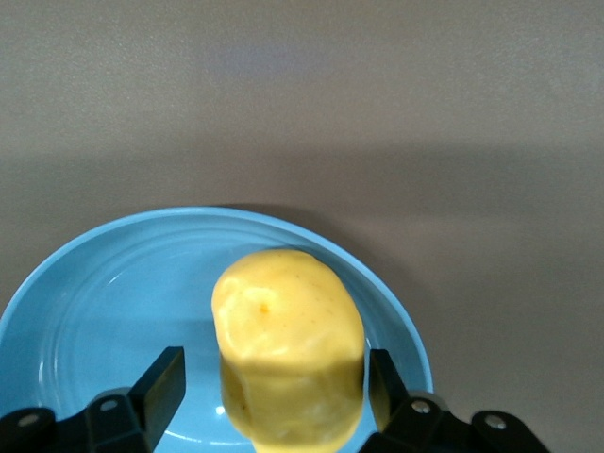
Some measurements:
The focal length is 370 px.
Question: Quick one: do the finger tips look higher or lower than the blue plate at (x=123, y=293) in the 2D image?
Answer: Lower.

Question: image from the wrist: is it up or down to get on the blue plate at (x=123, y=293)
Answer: Up.

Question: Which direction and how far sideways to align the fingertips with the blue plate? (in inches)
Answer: 2.9 inches to the left.

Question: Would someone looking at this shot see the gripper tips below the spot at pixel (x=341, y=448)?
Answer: No.

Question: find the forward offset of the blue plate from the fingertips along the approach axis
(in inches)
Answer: 0.4 inches.

